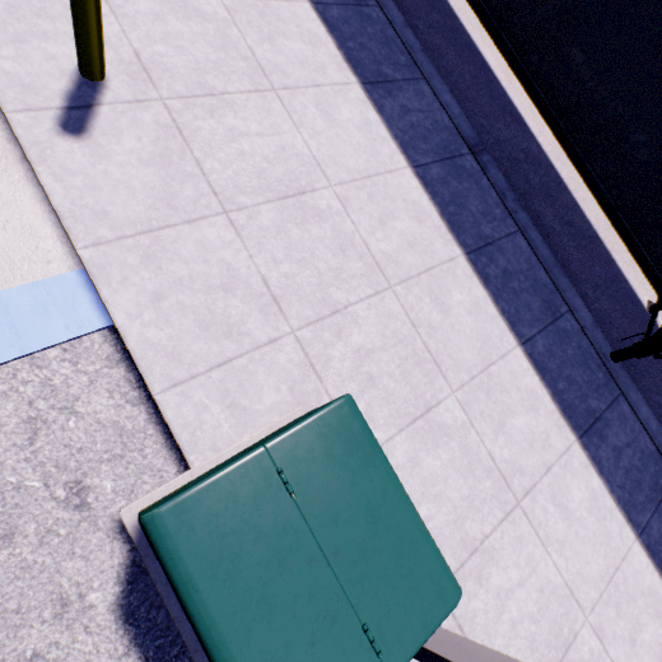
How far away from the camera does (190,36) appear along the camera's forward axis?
14.1ft

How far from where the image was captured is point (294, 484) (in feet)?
6.99

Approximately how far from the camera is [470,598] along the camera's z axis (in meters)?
3.40

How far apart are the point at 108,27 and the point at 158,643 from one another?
5.13 metres

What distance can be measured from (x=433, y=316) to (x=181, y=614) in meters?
3.39

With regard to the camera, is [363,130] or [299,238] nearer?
[299,238]

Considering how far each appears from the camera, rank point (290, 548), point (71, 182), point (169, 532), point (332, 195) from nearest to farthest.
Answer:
point (169, 532) < point (290, 548) < point (71, 182) < point (332, 195)

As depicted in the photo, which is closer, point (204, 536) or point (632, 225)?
point (204, 536)

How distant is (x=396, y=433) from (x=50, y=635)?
2.79 meters

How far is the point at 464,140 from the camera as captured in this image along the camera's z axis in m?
5.75

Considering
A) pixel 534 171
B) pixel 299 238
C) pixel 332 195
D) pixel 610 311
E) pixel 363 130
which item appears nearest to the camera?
pixel 299 238

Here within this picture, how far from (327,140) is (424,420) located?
126 inches

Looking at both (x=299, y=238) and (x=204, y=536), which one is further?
(x=299, y=238)

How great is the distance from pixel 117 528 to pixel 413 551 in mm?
1953

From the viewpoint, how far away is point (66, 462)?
270cm

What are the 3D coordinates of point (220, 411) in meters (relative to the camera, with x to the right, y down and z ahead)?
(-0.85, 0.63, 3.09)

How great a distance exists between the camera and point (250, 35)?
4.69 meters

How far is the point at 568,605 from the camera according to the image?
3.80m

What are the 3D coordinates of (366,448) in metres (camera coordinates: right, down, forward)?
(0.21, 0.70, 2.38)

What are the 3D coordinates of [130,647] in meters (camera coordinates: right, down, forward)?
(-1.27, 2.01, 2.48)

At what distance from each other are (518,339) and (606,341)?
5.39ft

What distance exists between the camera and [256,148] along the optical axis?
13.6 ft

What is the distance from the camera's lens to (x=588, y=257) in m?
6.59
